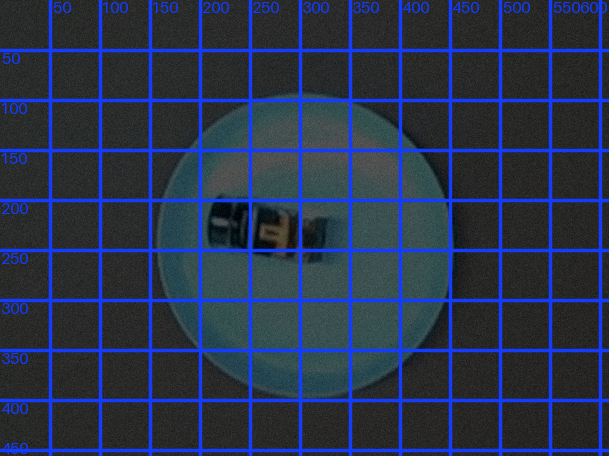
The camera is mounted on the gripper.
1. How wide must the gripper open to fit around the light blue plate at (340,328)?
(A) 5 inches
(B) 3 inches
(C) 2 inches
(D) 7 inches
D
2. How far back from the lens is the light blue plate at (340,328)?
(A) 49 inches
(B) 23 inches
B
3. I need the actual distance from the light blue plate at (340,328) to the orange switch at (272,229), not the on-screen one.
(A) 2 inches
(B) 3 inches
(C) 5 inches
B
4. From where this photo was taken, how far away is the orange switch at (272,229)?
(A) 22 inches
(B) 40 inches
A
